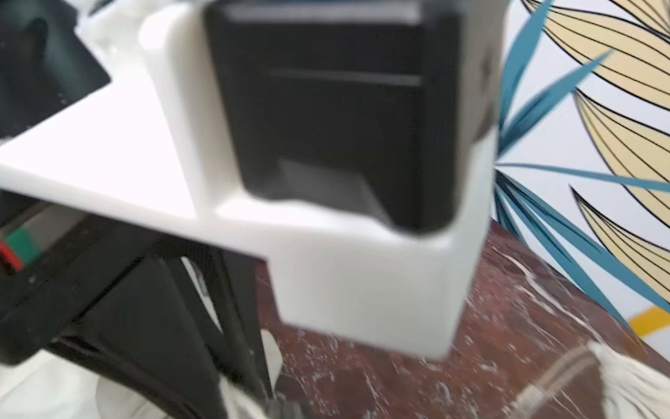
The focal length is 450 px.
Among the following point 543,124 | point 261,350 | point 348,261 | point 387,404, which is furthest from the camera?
point 543,124

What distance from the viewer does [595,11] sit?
0.46 metres

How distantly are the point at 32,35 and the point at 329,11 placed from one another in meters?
0.08

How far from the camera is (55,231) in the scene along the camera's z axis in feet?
0.28

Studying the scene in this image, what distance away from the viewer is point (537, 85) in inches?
20.17

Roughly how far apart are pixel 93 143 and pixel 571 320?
0.47 metres

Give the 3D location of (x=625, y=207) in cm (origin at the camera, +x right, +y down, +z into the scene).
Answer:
(27.0, -0.5, 46.4)

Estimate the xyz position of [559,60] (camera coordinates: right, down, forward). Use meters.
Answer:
(0.230, -0.147, 0.489)

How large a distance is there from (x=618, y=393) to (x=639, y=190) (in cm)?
28.1

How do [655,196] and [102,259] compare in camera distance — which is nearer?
[102,259]

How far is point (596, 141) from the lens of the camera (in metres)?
0.47

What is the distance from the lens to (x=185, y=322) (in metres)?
0.11

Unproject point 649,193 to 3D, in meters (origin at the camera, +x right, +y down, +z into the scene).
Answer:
(0.282, -0.016, 0.448)

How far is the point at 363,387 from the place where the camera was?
0.34 metres

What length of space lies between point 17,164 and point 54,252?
18 millimetres

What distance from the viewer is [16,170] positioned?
0.08 meters

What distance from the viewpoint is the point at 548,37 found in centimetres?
49.4

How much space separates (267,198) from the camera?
2.33 inches

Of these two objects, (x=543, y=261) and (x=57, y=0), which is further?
(x=543, y=261)

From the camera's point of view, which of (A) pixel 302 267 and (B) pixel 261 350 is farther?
(B) pixel 261 350

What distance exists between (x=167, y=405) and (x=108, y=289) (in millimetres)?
54

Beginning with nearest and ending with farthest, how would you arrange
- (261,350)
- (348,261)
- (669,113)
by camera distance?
(348,261) → (261,350) → (669,113)

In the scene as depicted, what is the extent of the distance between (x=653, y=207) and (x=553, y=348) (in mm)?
153
